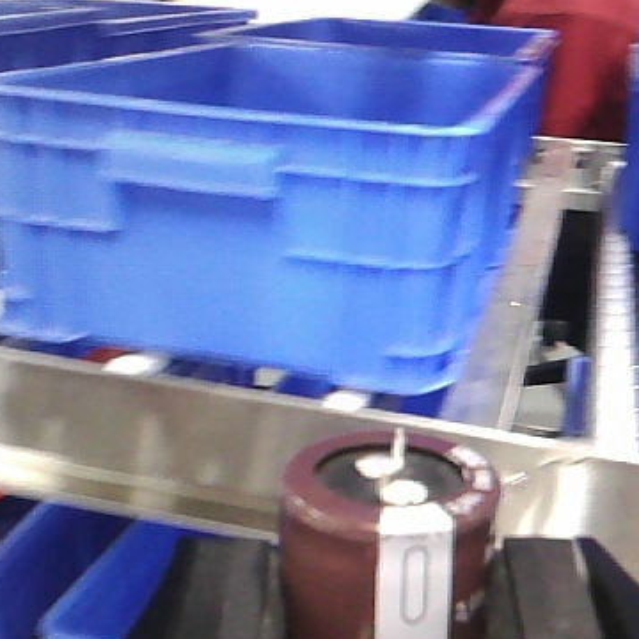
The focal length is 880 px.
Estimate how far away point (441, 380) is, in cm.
56.0
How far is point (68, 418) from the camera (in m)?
0.557
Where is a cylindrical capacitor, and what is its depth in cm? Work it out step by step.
Pixel: (387, 512)
Edges: (286, 607), (481, 627)
Size in the image = √((481 - 286)² + (627 - 607)²) = 196 px
True size ≈ 2.4 cm
Distance = focal length · true size / size in the image = 880 · 2.4 / 196 = 10.8 cm
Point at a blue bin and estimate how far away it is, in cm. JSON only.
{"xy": [291, 206], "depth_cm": 50.8}
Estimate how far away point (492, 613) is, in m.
0.107
